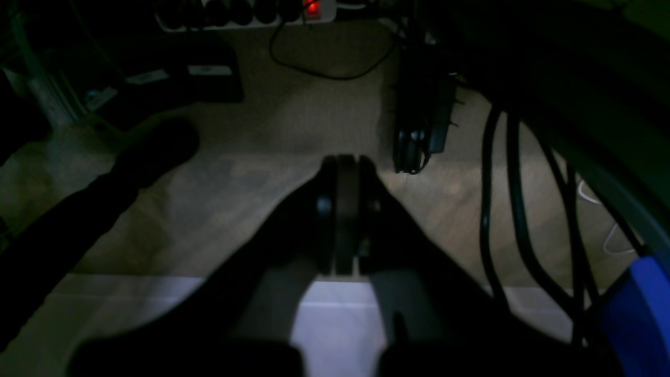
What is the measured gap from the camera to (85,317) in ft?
2.853

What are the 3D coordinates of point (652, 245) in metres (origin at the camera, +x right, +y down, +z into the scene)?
(0.115, 0.020, 0.102)

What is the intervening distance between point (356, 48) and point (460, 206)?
19.52 inches

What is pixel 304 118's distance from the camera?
631 millimetres

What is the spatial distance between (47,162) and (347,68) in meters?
0.824

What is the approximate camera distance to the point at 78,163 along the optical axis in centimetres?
72.9

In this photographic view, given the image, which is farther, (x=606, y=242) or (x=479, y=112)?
(x=606, y=242)

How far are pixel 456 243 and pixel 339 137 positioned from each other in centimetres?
49.9

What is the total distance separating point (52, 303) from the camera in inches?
34.80

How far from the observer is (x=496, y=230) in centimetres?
85.5

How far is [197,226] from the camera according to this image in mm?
871

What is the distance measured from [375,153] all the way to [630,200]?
0.570 m

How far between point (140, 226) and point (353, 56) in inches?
32.82

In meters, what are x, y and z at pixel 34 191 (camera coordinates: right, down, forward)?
(-0.893, 0.001, 0.813)

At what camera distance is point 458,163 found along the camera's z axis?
2.325 feet

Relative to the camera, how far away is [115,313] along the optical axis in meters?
0.883

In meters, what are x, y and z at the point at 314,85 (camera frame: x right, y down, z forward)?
(-0.054, -0.218, 0.586)

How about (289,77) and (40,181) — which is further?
(40,181)

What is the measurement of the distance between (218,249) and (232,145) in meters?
0.408

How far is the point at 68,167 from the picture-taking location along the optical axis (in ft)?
2.438

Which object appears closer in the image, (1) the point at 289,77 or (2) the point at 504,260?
(1) the point at 289,77
